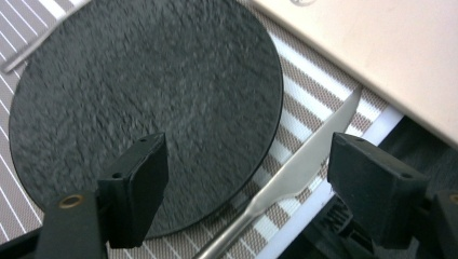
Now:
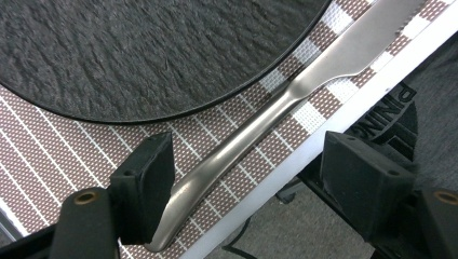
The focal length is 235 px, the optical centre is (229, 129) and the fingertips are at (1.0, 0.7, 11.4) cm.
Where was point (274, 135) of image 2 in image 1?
[240, 243]
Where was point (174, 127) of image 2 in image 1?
[168, 241]
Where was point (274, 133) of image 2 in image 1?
[241, 241]
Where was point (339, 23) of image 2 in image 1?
[282, 156]
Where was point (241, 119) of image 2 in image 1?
[217, 231]
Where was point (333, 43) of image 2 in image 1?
[279, 170]
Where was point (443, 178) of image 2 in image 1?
out of view
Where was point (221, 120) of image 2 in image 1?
[204, 234]
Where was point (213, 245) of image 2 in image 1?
out of view
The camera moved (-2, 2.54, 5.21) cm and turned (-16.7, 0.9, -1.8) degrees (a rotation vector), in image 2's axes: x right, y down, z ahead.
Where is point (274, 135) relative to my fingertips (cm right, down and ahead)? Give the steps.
In image 1: (240, 243)
Lens distortion: small
With the camera's turn undone = (240, 243) rotated by (16.7, -0.9, 1.8) degrees = (233, 167)
Disparity in x = 233 − 274 = -41 px
Pixels from centre = 233 − 229 = 4 px
Depth = (focal length × move right − pixels from centre × move ahead) ÷ disparity = (235 × (-2) − 4 × 5.21) ÷ (-41) = (-470 − 20.84) ÷ (-41) = -490.84 ÷ (-41) = 12.0 cm
Right of the camera = (x − centre x) × depth ÷ focal length = (274 − 229) × 12.0 ÷ 235 = 2.3 cm
Down from the camera = (y − centre y) × depth ÷ focal length = (135 − 129) × 12.0 ÷ 235 = 0.3 cm
Offset = (right, down, depth) − fingertips = (2.3, 0.3, 12.0) − (1.0, 0.7, 11.4) = (1.3, -0.4, 0.6) cm
If I closed now, would that point be between the fingertips? maybe
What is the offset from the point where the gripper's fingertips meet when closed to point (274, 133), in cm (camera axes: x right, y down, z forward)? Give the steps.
In image 1: (241, 241)
Lens distortion: small
With the camera's turn undone = (241, 241) rotated by (16.7, -0.9, 1.8) degrees = (234, 166)
Disparity in x = 234 − 274 = -40 px
Pixels from centre = 234 − 229 = 5 px
Depth = (focal length × move right − pixels from centre × move ahead) ÷ disparity = (235 × (-2) − 5 × 5.21) ÷ (-40) = (-470 − 26.05) ÷ (-40) = -496.05 ÷ (-40) = 12.4 cm
Right of the camera = (x − centre x) × depth ÷ focal length = (274 − 229) × 12.4 ÷ 235 = 2.4 cm
Down from the camera = (y − centre y) × depth ÷ focal length = (133 − 129) × 12.4 ÷ 235 = 0.2 cm
Offset = (right, down, depth) − fingertips = (2.4, 0.2, 12.4) − (1.0, 0.7, 11.4) = (1.4, -0.5, 1.0) cm
If I closed now, would that point be between the fingertips? maybe
